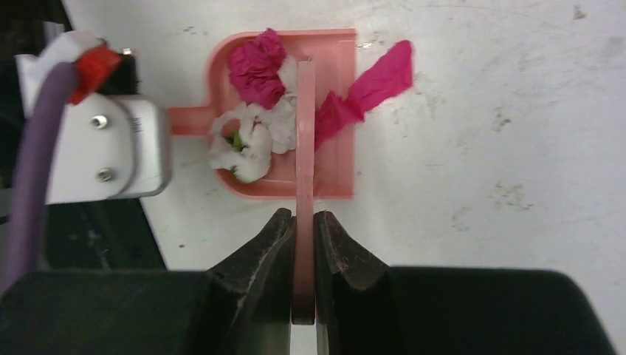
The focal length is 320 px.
The depth at pixel (125,78) is 124 millimeters.
The depth at pixel (605,144) is 265 millimeters.
The depth at pixel (232,22) is 280 millimeters.
The depth at pixel (28,168) is 80 millimeters.
